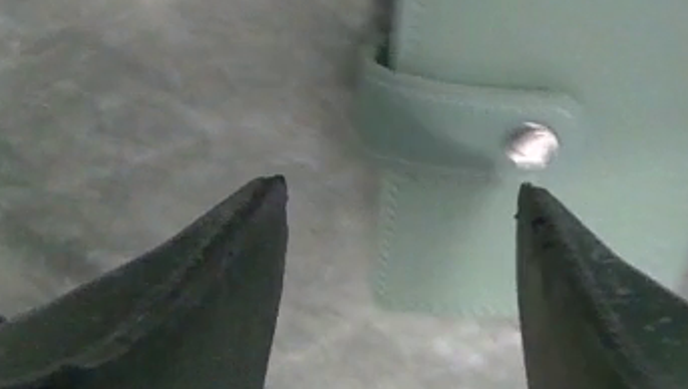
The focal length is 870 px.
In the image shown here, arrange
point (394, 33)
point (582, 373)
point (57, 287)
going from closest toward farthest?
1. point (582, 373)
2. point (394, 33)
3. point (57, 287)

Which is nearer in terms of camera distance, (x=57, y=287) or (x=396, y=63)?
(x=396, y=63)

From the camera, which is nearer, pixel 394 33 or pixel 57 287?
pixel 394 33

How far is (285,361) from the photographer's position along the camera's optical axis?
0.234m

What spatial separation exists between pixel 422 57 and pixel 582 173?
0.045m

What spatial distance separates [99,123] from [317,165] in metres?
0.046

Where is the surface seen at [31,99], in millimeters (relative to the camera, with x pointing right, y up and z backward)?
(-61, 19, -175)

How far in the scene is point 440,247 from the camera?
0.628ft

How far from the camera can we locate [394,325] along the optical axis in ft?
0.751

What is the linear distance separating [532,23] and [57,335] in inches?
4.01

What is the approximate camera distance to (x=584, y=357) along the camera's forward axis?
0.273ft

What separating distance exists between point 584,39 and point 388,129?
0.042 m

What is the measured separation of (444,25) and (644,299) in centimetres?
7.7

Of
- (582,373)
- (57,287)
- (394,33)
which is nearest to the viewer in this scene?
(582,373)

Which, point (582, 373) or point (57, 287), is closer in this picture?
point (582, 373)

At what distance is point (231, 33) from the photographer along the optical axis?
16.8 centimetres

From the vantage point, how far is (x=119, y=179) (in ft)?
0.624

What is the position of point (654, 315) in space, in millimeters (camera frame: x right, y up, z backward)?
(32, -13, -88)

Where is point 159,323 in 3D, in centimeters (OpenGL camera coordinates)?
(-1.8, -1.2, -8.9)

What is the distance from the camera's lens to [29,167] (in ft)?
0.612

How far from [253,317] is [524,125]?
68 mm

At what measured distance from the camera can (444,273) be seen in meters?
0.198

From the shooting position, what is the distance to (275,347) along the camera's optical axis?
0.231m
